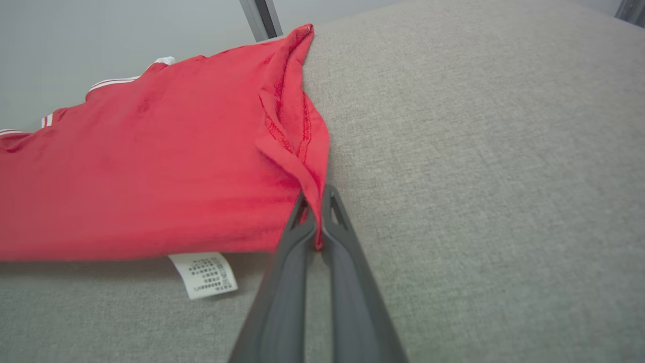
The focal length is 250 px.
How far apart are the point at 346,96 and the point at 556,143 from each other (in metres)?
0.141

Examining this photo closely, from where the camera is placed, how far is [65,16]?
59.0cm

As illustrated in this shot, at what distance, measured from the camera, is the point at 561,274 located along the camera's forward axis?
102 mm

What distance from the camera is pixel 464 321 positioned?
0.100 m

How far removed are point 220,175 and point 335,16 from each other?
0.681 m

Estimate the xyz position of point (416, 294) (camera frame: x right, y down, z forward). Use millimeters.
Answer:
(41, 42, 109)

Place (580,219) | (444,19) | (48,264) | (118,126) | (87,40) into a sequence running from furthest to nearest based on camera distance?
(87,40)
(444,19)
(118,126)
(48,264)
(580,219)

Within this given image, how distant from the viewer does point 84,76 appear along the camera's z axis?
706 millimetres

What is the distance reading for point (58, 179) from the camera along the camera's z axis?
0.666ft

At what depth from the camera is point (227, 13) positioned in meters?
0.625

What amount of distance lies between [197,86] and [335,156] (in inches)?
7.93

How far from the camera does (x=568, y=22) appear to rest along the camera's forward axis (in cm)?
22.1

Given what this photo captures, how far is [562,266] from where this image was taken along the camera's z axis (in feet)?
0.339

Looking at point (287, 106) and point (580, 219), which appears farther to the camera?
point (287, 106)

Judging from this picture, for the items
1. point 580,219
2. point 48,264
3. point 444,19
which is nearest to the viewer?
point 580,219

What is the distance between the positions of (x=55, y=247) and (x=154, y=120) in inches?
5.50

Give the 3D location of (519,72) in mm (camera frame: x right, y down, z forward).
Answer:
(146, -95, 181)

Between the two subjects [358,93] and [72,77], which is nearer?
[358,93]

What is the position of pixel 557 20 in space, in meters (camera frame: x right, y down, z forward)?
(0.222, -0.171, 0.225)

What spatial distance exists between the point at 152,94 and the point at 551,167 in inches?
14.00

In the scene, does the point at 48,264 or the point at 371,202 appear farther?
the point at 48,264

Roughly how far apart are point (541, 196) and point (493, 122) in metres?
0.058

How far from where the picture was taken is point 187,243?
0.426 ft
